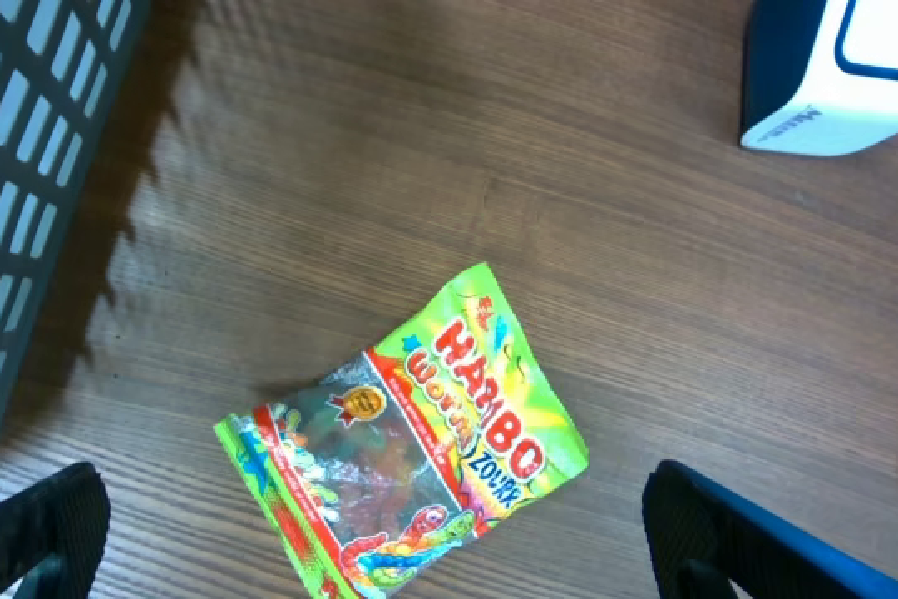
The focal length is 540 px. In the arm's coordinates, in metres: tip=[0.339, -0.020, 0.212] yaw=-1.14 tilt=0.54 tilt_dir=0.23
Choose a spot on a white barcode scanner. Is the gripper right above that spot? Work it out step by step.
White barcode scanner: pixel (827, 60)
Where the gripper would land: (332, 389)
Gap right in the image ≈ 0.269 m
Gap up in the image ≈ 0.186 m
Image right, in the arm's axes = (cos(yaw), sin(yaw)) = (cos(-1.14), sin(-1.14)) = (0.418, -0.909)
Image up, in the arm's axes = (-sin(yaw), cos(yaw)) = (0.909, 0.418)
Move = gap right * image right + gap up * image up = 0.269 * (0.418, -0.909) + 0.186 * (0.909, 0.418) = (0.282, -0.167) m
New position = tip + move = (0.339, -0.020) + (0.282, -0.167) = (0.621, -0.187) m
Distance to move = sqrt(0.282^2 + (-0.167)^2) = 0.328 m
Lined up (within 0.02 m)? 0.328 >= 0.02, so no
